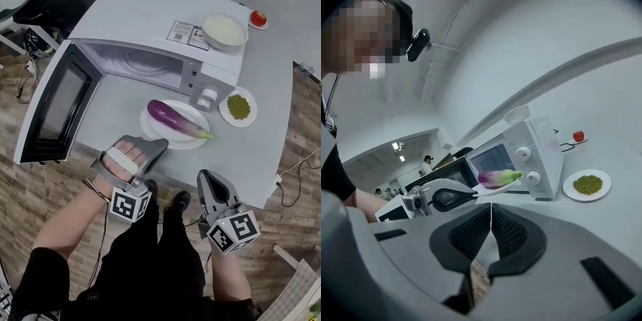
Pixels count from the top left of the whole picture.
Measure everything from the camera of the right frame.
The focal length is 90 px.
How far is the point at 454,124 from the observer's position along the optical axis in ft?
7.497

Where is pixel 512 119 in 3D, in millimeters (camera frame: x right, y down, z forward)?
(101, -137, 288)

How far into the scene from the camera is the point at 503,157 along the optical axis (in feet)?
1.398

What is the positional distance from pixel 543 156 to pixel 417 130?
2.825 m

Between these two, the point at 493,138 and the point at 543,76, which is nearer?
the point at 493,138

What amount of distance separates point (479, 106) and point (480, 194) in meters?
1.677

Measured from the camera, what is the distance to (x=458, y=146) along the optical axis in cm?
273.2

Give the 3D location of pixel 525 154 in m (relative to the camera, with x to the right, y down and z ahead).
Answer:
(0.109, -0.017, 0.223)

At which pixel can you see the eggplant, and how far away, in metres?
[499,178], 0.181 metres

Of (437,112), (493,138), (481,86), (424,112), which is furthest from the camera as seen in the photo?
(437,112)

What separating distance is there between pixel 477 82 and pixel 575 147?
166.5cm

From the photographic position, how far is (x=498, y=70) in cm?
101.6

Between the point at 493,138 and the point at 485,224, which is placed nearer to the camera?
the point at 485,224

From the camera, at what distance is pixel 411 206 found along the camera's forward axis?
142 millimetres

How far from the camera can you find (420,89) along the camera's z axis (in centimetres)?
205.0

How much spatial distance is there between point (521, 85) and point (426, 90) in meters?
2.548

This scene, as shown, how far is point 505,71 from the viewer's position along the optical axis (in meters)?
0.956

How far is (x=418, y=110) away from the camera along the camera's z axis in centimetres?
229.3
